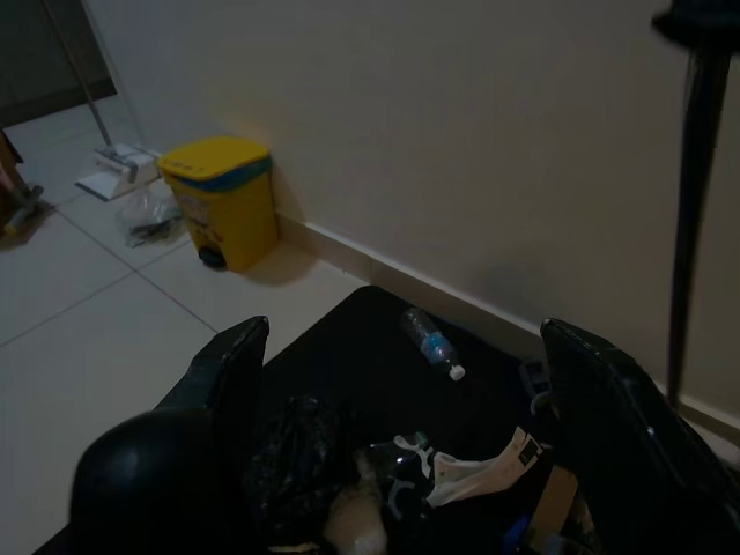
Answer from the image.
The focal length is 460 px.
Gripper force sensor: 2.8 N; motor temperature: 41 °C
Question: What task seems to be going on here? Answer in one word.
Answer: Cleaning

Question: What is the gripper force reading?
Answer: 2.8 N

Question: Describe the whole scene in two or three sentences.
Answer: In a dim room with a pale wall and light floor tiles, a plastic bottle, a black plastic bag, a wrapper and other litter lie on a dark surface between two black gripper fingers. A yellow bin with a pedal stands against the wall. Behind it are a clear plastic bag and a long-handled white dustpan or similar cleaning tool.

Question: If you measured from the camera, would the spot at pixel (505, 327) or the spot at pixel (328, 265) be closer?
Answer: The spot at pixel (505, 327)

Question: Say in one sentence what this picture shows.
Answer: A black gripper is held over a dark area scattered with a plastic bottle, bags and other litter, with a yellow bin by the wall in a dimly lit room.

